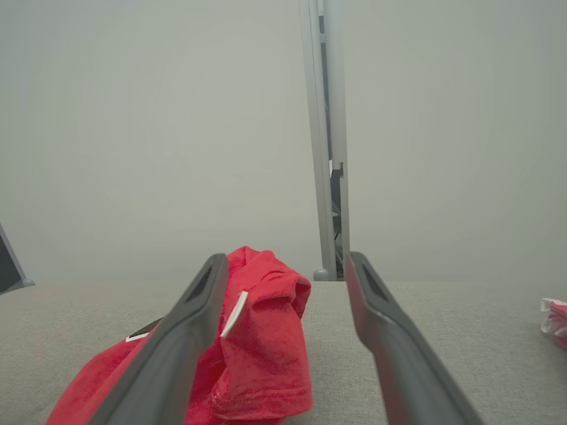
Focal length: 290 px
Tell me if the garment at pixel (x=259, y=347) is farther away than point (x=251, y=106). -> no
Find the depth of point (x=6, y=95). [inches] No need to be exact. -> From the lens, point (x=6, y=95) is about 27 inches away.
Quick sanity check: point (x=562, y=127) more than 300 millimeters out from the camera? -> yes
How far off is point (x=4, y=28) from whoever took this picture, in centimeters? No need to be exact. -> Point (x=4, y=28) has a depth from the camera of 63 centimeters.
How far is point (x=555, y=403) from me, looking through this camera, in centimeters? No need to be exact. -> The distance between the lens and point (x=555, y=403) is 22 centimeters.
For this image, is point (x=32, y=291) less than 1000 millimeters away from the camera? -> yes
